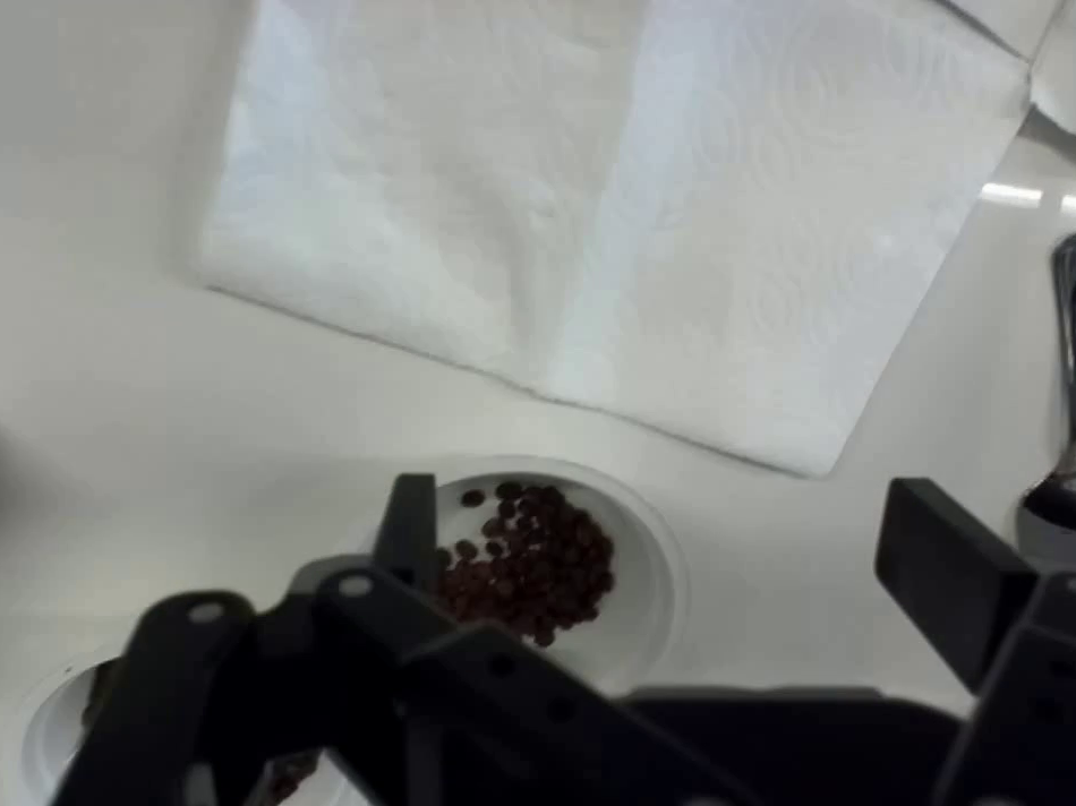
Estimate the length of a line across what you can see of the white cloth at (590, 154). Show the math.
Physical size ≈ 28.5 cm
Edge pixels: (244, 49), (942, 262)
Size in pixels = √((942 - 244)² + (262 - 49)²) = 730 px
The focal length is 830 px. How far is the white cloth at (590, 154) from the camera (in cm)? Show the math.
Distance from the camera = focal length · physical size / size in pixels = 830 · 28.5 / 730 = 32.4 cm
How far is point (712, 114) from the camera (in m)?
0.313
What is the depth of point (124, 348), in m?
0.334
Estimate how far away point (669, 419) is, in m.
0.367
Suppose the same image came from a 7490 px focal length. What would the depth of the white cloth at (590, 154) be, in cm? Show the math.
Distance from the camera = focal length · physical size / size in pixels = 7490 · 28.5 / 730 = 292.4 cm
